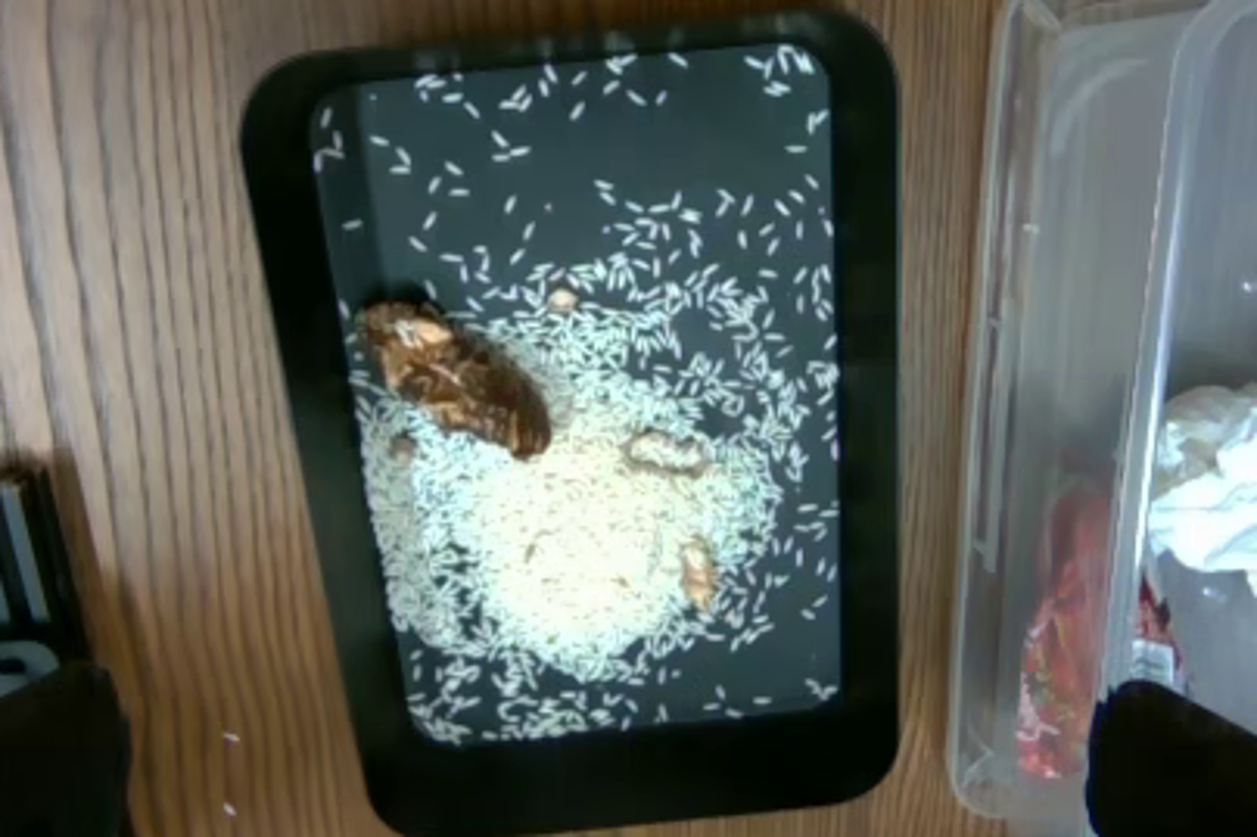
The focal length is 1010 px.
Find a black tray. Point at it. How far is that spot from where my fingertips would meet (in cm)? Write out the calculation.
Where the fingertips would meet: at (606, 721), depth ≈ 9.5 cm
Black tray: at (785, 760), depth ≈ 39.4 cm
Forward = object depth - fingertip depth = 39.4 - 9.5 = 29.9 cm
Right of the fingertips ≈ 6.7 cm
Down from the fingertips ≈ 12.2 cm
Straight-line distance = sqrt(forward^2 + right^2 + down^2) = sqrt(29.9^2 + 6.7^2 + 12.2^2) = 33.0 cm
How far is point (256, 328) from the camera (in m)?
0.34
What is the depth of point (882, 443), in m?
0.36
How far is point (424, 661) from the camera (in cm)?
37.7
